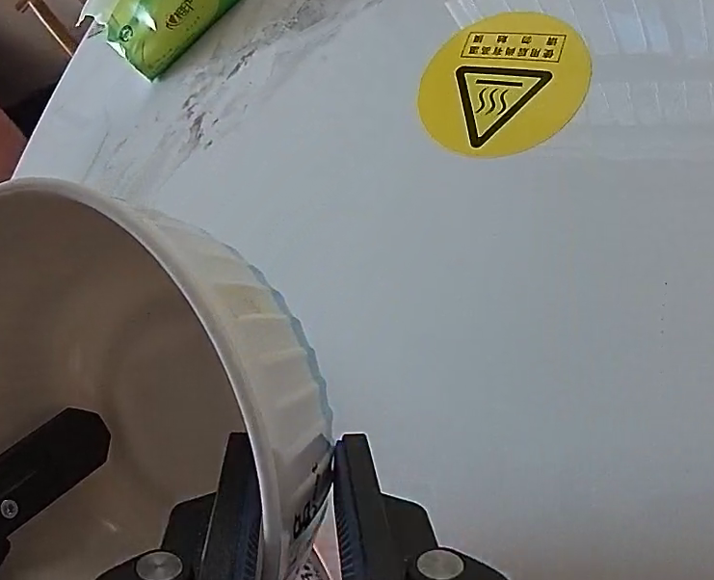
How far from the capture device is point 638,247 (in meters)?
0.213

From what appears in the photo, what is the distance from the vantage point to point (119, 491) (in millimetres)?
148

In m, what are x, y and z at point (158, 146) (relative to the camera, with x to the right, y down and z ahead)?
(-0.150, -0.111, 0.428)

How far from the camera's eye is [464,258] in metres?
0.253

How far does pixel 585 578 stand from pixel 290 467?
0.143 metres

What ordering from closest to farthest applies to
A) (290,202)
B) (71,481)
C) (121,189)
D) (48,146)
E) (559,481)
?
(71,481) → (559,481) → (290,202) → (121,189) → (48,146)

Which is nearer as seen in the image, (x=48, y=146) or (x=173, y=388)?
(x=173, y=388)

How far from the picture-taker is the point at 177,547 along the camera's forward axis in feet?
0.267

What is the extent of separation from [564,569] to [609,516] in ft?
0.080

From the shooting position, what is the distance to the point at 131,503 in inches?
5.87

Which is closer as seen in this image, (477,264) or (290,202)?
(477,264)

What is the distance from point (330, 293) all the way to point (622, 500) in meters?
0.164

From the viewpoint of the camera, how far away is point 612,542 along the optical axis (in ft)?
0.587

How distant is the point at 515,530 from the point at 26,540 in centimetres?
16.2

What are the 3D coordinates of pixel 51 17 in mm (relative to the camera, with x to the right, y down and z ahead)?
(-763, -708, 1260)

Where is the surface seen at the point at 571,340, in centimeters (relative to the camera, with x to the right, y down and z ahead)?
(8.2, 1.9, 21.5)

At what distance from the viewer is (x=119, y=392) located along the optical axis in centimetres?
14.8

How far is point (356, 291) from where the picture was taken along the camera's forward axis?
27.8 centimetres

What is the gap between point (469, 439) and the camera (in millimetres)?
222

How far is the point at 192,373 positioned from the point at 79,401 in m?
0.034

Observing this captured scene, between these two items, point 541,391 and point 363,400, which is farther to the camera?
point 363,400

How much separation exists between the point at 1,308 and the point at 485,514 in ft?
0.579

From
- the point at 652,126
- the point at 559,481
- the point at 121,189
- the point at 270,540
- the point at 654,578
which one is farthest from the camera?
the point at 121,189
